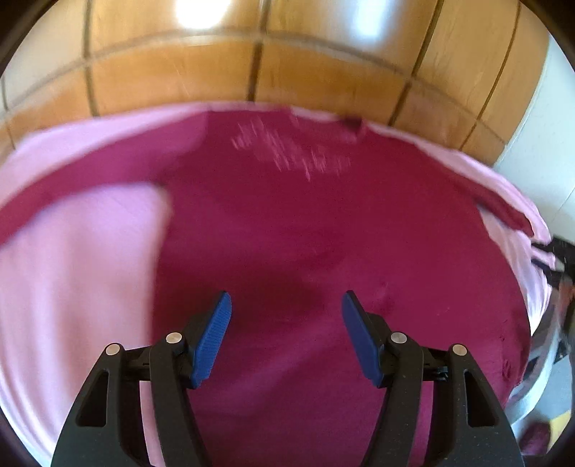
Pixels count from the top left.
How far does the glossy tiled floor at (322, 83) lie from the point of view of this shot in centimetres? 38.7 centimeters
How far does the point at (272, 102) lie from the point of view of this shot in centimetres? 41.0 centimeters
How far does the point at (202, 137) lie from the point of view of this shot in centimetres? 22.6 centimeters
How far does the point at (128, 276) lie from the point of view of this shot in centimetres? 14.1 centimeters
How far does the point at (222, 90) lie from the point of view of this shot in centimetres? 35.9 centimeters
